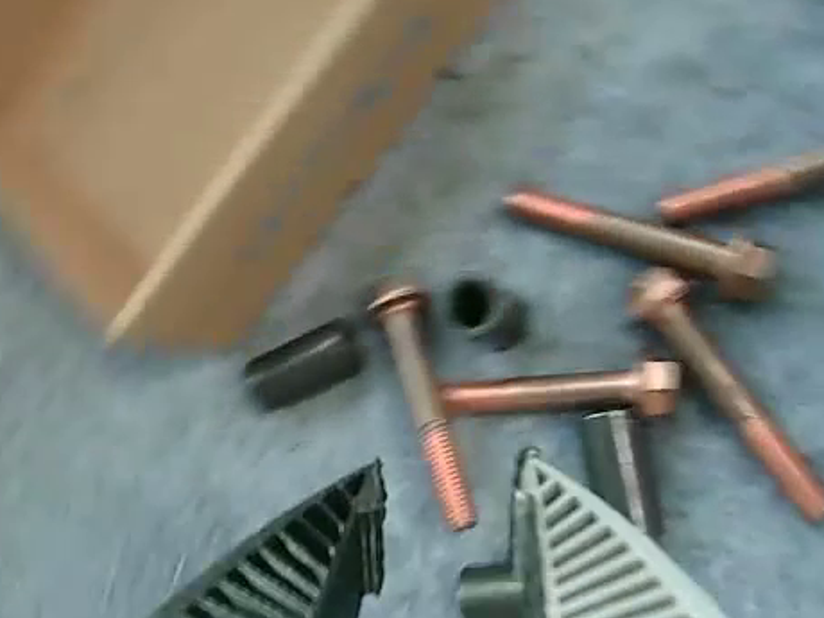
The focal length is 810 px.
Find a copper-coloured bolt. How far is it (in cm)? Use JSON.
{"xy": [744, 269], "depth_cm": 20.4}
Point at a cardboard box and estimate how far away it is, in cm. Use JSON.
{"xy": [167, 99], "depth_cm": 29.1}
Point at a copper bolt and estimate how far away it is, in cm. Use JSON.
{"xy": [660, 289], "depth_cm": 21.1}
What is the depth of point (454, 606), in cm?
23.5
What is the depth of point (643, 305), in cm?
21.2
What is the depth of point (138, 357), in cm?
28.6
